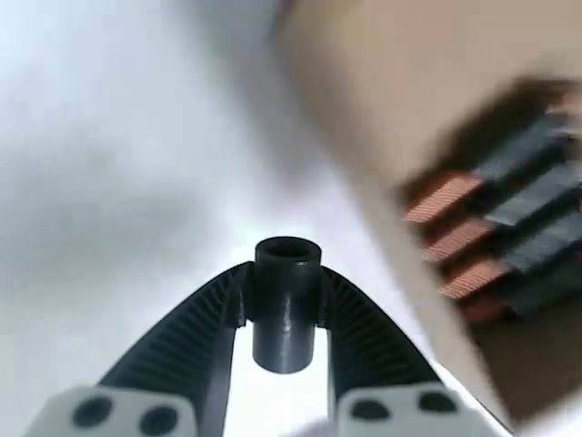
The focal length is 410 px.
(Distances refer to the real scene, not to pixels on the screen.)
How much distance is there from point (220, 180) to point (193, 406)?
0.301ft

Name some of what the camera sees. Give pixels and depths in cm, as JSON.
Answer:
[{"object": "black sleeve", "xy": [286, 314], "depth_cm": 12.3}, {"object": "cardboard box", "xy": [382, 82], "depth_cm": 15.3}]

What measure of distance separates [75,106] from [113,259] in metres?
0.056

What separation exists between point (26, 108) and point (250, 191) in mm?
81

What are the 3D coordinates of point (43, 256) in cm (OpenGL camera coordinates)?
(-9.5, -1.4, -15.3)

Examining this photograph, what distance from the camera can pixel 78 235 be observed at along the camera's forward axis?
0.153 m

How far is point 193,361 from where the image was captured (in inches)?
3.60

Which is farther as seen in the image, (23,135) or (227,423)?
(227,423)

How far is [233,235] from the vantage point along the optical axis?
16.1cm

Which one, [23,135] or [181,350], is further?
[23,135]

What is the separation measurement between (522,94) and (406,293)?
90mm

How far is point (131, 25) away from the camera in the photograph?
0.140 m

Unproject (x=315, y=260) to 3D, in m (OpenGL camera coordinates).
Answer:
(0.005, -0.013, -0.122)

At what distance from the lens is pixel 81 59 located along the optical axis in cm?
14.0

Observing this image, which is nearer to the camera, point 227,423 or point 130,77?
point 130,77

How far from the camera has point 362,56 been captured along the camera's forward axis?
150 millimetres

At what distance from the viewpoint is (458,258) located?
0.161 m

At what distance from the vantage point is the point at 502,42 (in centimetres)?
15.6
